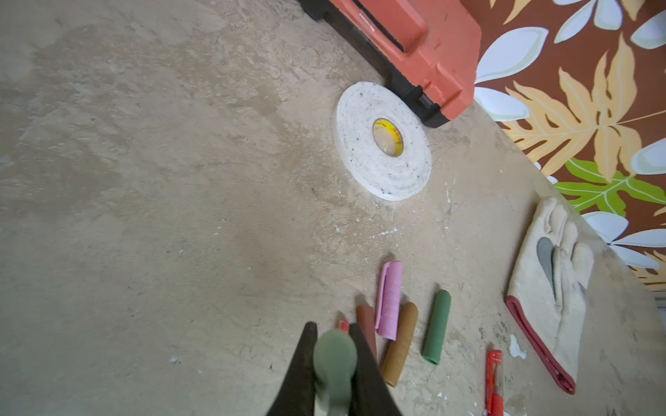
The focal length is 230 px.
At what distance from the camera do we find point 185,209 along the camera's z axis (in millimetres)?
144

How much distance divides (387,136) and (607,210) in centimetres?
56.0

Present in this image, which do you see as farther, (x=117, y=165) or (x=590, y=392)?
(x=590, y=392)

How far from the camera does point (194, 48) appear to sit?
17.7 cm

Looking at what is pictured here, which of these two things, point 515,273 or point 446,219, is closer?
point 446,219

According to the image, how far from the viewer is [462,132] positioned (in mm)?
334

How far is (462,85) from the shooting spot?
246mm

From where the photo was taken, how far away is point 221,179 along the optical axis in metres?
0.159

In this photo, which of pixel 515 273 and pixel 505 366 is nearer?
pixel 505 366

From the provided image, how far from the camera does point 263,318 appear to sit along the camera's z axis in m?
0.146

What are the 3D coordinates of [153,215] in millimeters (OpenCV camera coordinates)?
(-103, 6, 135)

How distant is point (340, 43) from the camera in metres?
0.260

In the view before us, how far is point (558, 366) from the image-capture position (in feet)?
0.859

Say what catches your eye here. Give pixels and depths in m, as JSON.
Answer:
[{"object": "pale mint pen cap", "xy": [335, 356], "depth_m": 0.062}]

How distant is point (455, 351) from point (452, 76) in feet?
0.823

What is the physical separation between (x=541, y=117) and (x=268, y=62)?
1.522 ft

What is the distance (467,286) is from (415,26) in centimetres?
25.8

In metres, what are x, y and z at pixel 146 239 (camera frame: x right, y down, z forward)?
(-0.104, 0.018, 0.131)
